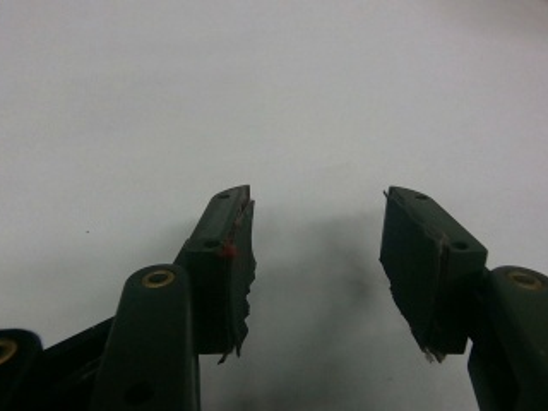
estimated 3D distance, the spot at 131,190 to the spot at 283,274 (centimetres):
6
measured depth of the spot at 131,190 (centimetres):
14
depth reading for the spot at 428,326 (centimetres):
7
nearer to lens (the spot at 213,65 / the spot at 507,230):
spot at 507,230
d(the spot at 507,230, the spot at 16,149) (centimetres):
18
